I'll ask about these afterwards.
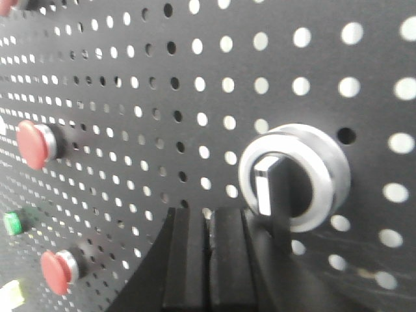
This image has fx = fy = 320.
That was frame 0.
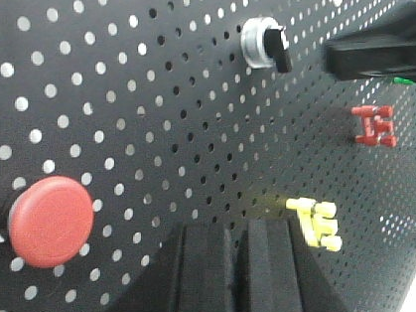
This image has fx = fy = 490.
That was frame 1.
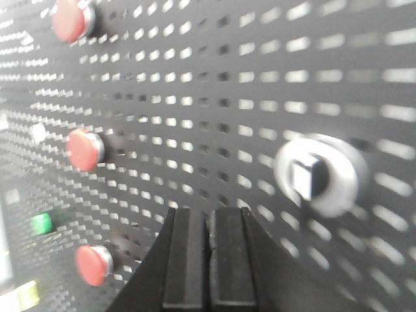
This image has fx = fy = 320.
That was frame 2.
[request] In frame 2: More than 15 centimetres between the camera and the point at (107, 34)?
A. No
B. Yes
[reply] B.
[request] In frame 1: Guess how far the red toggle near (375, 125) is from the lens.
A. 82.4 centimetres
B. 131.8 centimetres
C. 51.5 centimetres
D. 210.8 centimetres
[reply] C.
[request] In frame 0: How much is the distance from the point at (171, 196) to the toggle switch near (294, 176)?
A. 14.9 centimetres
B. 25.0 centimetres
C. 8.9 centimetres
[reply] C.
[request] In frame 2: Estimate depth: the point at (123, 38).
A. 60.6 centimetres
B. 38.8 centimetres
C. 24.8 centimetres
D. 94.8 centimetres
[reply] C.
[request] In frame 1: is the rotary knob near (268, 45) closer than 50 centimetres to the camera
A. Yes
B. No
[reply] A.
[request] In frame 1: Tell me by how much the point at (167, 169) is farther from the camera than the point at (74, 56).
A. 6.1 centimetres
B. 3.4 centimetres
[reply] A.
